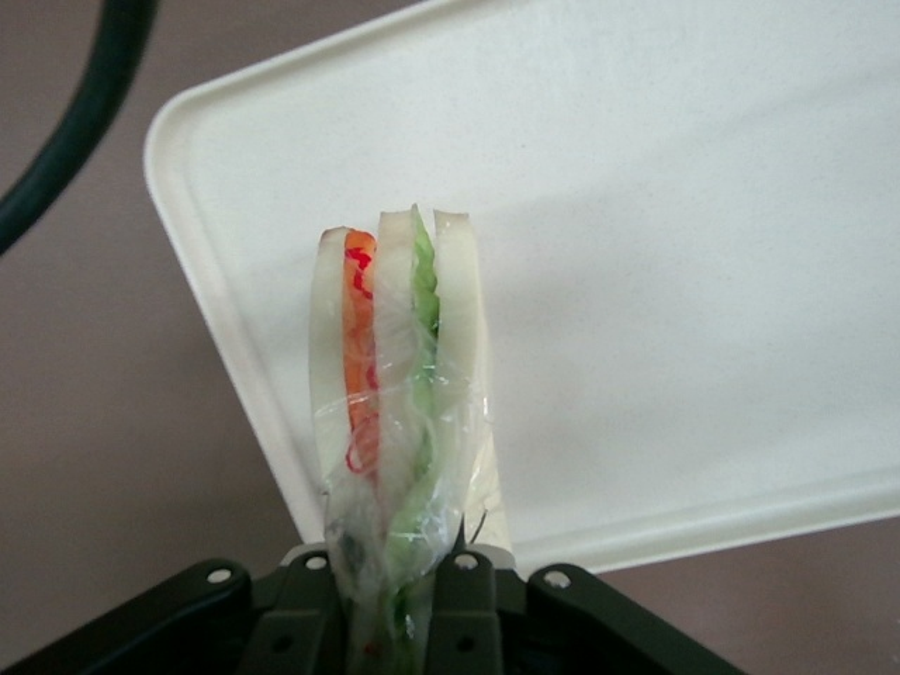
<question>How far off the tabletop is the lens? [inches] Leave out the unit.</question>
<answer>9.6</answer>
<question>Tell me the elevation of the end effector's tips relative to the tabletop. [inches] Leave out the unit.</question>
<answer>4.1</answer>
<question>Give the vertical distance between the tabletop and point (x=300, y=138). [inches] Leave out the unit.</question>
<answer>0.0</answer>
